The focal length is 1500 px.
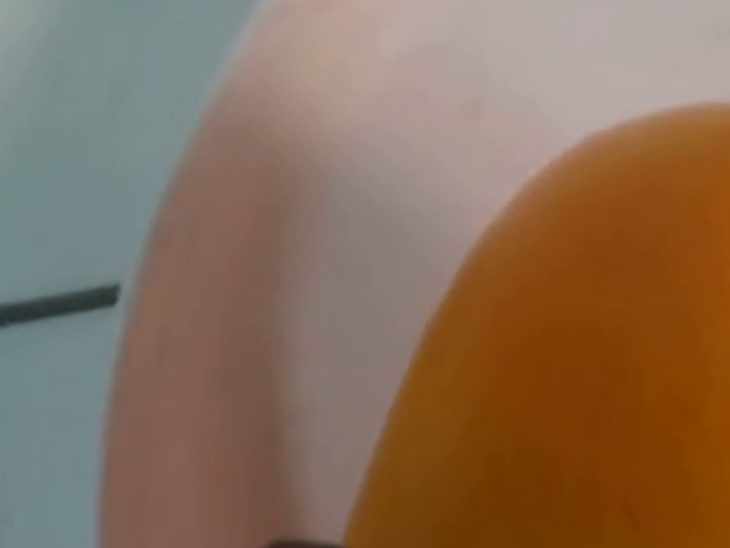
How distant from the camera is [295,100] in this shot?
6.12 inches

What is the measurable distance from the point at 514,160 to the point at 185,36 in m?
0.04

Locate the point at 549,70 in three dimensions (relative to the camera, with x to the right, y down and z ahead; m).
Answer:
(0.019, -0.022, 0.165)

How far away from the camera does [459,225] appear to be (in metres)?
0.17

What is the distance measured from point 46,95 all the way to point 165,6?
17mm

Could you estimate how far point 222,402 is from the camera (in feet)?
0.53

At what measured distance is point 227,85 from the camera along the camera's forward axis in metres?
0.15

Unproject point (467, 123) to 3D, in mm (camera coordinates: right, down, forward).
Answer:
(11, -16, 165)

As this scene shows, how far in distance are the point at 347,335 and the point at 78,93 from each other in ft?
0.13

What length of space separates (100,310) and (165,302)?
0.02 metres

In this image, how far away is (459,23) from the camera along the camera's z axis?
16.3cm

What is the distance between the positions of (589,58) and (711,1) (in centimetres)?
1.3

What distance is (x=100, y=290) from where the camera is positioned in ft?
0.55

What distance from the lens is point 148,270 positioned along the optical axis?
150 mm

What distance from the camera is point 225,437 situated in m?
0.16

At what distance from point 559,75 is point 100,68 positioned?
5.0 centimetres

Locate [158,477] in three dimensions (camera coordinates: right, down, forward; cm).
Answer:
(-2.1, 2.1, 15.5)

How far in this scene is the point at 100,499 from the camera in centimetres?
15.0
